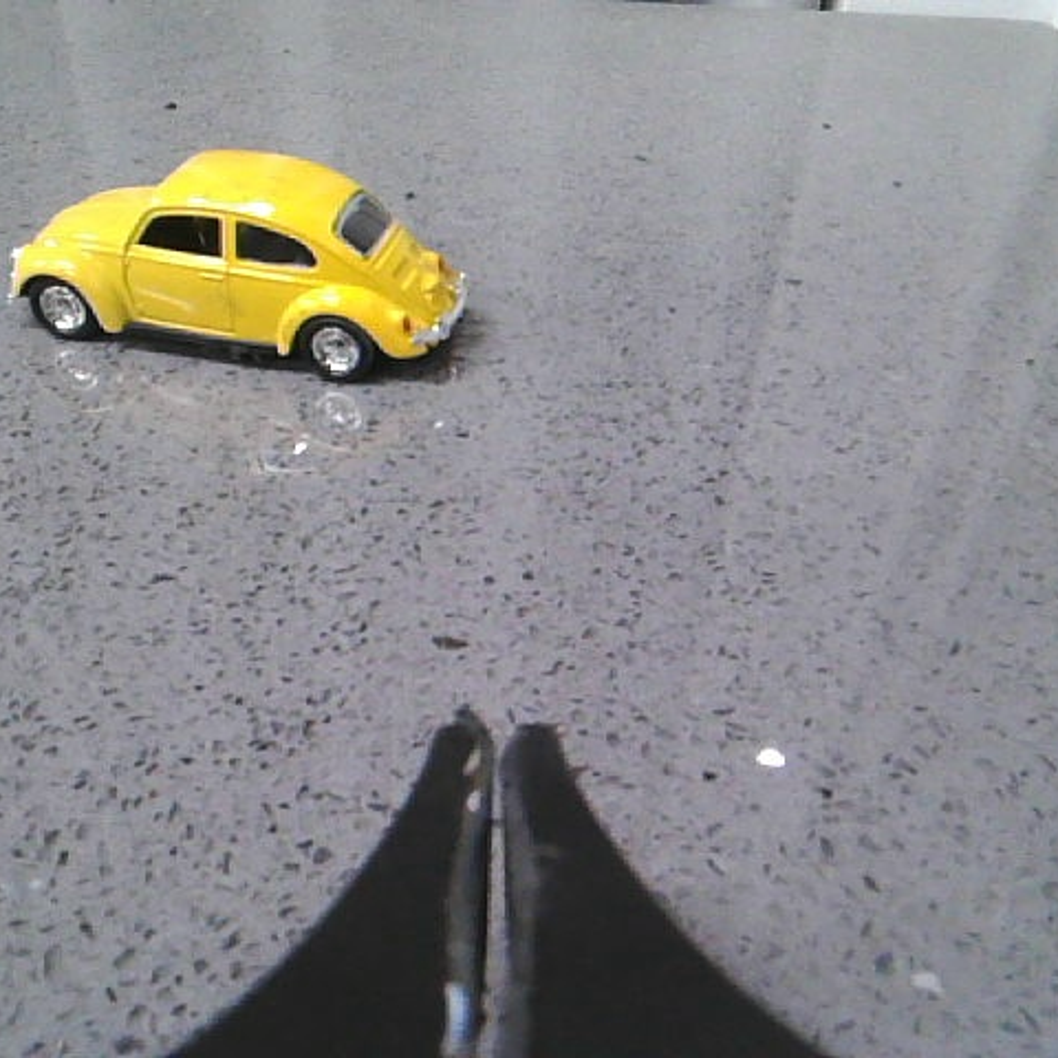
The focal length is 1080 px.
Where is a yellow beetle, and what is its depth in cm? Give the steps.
Pixel: (254, 247)
Edge pixels: (47, 227), (463, 291)
Span in the image = sqrt((463 - 47)^2 + (291 - 227)^2) = 421 px
Real span ≈ 10.2 cm
Depth = focal length * real span / span in the image = 1080 * 10.2 / 421 = 26.2 cm
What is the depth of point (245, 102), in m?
0.423
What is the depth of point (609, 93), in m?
0.452
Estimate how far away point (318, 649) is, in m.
0.188
